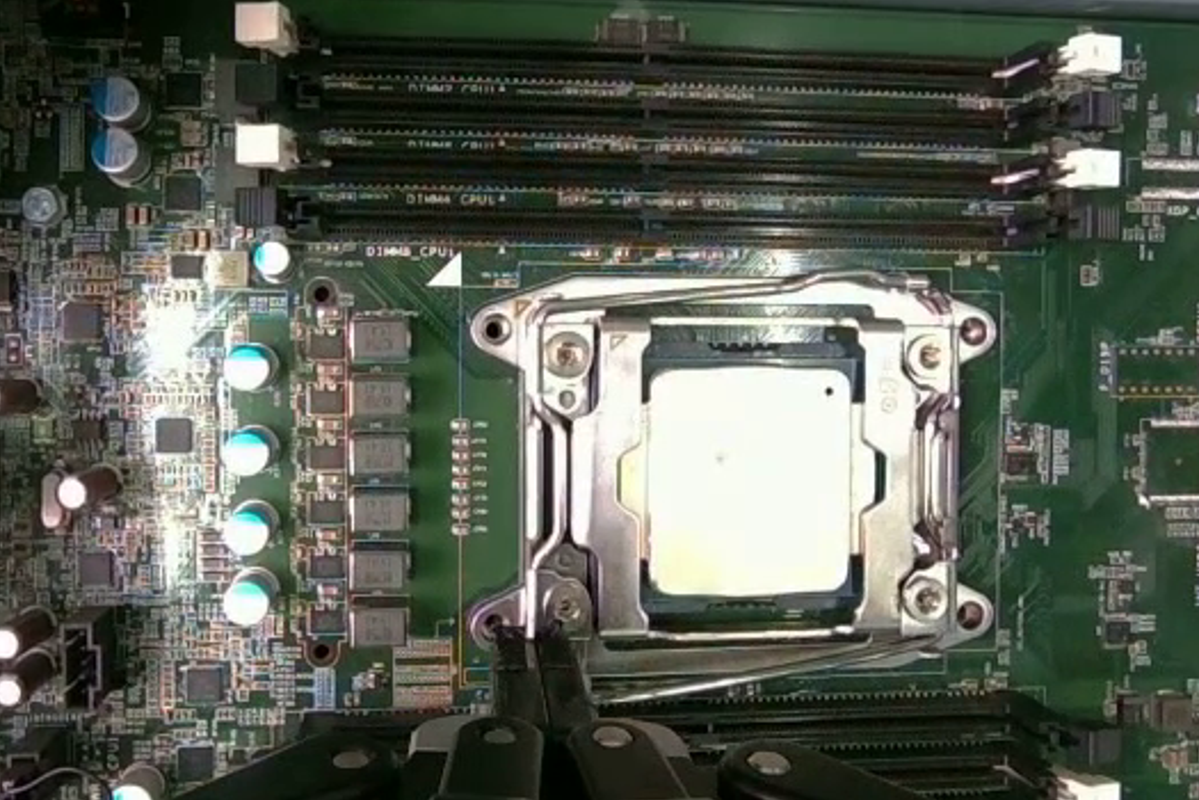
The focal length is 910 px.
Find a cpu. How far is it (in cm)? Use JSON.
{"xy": [745, 483], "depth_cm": 16.9}
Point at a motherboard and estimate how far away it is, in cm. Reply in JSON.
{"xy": [103, 483], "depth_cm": 16.3}
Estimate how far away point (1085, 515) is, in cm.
18.3
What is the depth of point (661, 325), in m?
0.172
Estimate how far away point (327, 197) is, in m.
0.168
